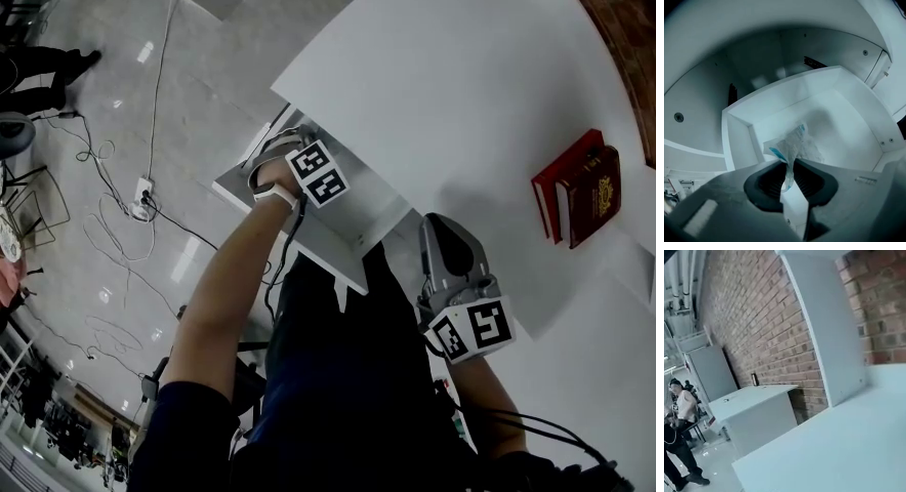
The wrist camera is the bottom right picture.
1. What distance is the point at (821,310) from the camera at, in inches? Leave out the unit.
19.6
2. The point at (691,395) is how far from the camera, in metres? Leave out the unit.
2.443
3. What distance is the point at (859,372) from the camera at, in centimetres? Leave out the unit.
58.2
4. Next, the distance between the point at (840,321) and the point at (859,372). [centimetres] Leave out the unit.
19.6
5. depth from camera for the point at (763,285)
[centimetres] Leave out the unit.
107.3
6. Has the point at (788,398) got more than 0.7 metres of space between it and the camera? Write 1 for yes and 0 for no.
1
